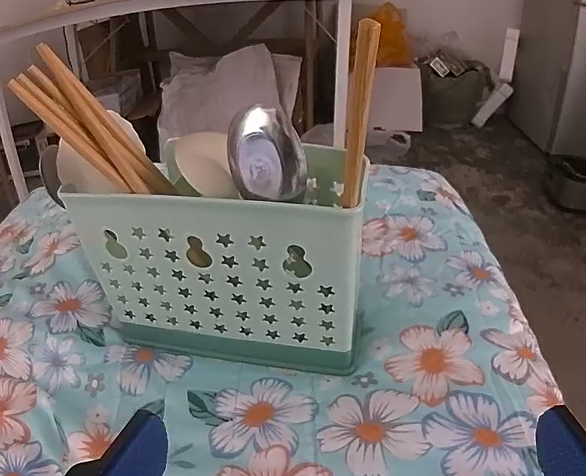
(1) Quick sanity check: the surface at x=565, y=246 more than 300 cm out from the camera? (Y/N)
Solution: N
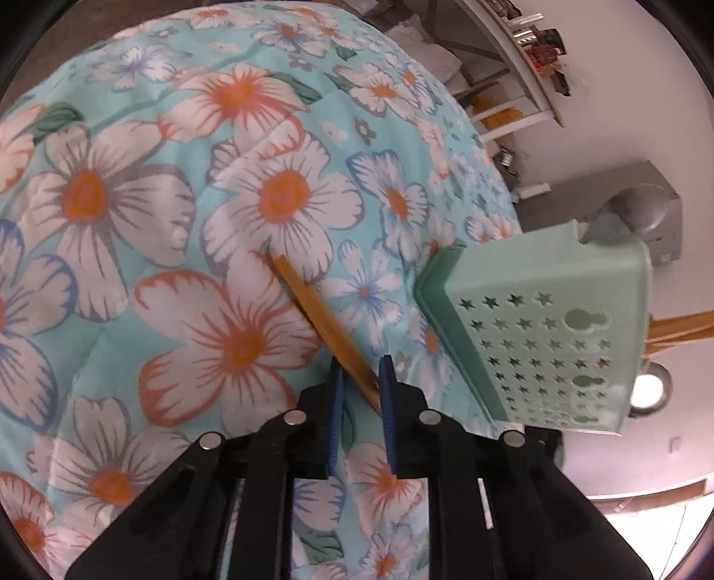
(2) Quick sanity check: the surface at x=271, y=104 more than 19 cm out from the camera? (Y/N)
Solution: N
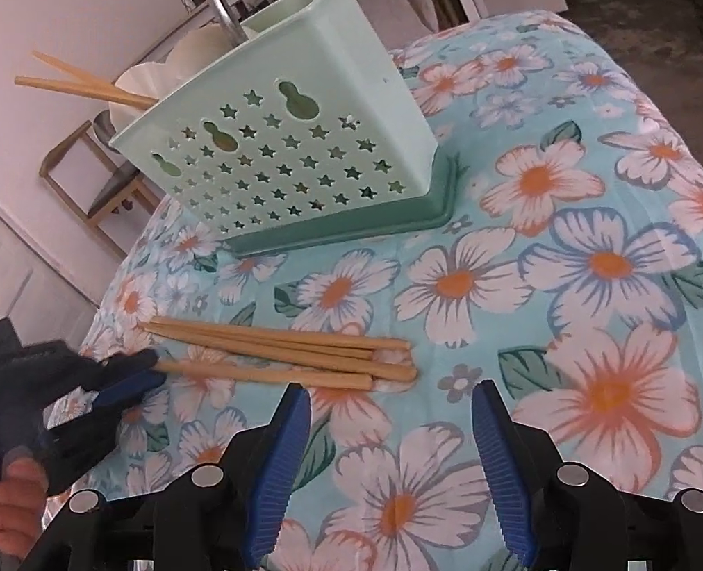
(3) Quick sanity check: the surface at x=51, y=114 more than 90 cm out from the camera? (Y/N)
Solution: Y
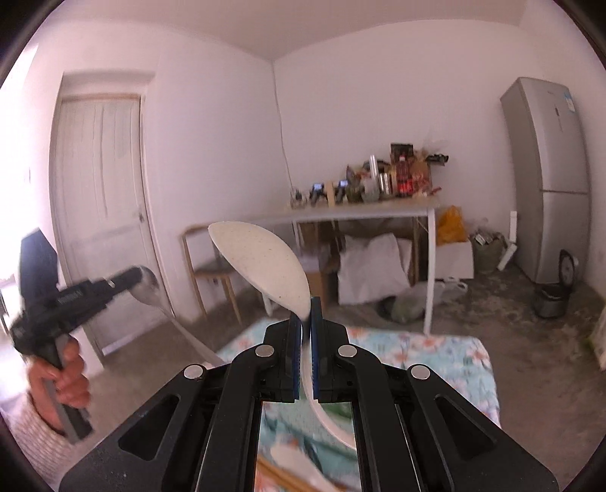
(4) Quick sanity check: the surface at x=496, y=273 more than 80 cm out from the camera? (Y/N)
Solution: Y
